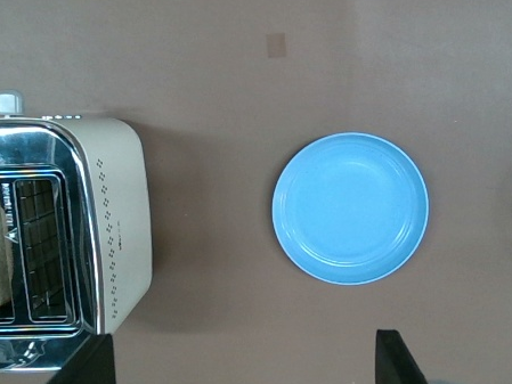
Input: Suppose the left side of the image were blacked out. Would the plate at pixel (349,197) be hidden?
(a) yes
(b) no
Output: b
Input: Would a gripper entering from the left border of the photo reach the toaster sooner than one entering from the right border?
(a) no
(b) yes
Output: b
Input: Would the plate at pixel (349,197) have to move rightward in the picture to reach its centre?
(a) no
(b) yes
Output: a
